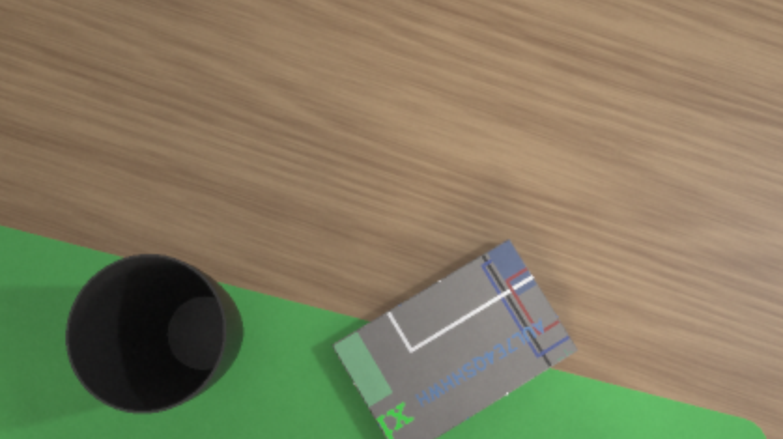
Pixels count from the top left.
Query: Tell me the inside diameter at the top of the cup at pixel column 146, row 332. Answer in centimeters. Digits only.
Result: 7
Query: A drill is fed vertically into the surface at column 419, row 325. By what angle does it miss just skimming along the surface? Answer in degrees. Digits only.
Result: 90
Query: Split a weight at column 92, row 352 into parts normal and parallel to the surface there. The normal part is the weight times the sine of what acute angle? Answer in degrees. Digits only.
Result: 4
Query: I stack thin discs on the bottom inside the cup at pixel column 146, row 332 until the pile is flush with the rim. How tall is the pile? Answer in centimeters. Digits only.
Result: 10
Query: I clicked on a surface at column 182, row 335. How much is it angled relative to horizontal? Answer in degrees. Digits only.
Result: 0
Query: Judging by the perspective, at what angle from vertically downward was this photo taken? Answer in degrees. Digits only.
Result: 8
